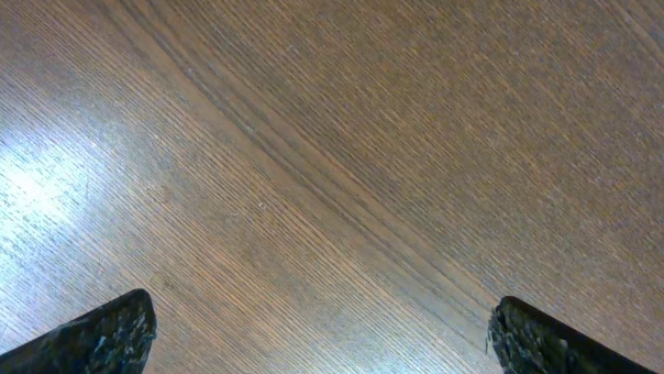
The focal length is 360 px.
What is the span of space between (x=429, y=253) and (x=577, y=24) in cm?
13.7

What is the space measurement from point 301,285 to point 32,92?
0.180 m

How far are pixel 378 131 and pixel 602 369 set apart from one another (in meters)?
0.140

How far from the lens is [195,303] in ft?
0.672

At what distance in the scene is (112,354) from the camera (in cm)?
7.7

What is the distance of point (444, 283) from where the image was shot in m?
0.196

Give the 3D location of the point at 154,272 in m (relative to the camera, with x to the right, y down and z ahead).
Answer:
(-0.101, 0.049, 0.203)

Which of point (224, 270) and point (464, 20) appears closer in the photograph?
point (464, 20)

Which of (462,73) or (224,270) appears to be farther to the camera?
(224,270)

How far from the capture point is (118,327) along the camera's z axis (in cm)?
7.8

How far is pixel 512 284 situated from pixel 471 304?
0.082 ft

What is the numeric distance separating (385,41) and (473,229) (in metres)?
0.109

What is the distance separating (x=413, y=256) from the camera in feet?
0.640

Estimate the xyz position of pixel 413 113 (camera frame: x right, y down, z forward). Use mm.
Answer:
(42, -38, 184)

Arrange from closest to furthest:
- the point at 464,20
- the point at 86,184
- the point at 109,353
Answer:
the point at 109,353 < the point at 464,20 < the point at 86,184

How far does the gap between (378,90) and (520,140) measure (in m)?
0.078

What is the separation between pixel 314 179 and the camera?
19.1 centimetres

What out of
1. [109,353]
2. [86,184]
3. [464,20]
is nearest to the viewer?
[109,353]

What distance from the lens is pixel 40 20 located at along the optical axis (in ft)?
0.609

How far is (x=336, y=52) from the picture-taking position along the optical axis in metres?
0.182

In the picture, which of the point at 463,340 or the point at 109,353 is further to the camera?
the point at 463,340

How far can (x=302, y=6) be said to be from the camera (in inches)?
7.05

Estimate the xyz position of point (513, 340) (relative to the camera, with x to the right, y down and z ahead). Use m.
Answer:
(0.046, 0.038, 0.089)
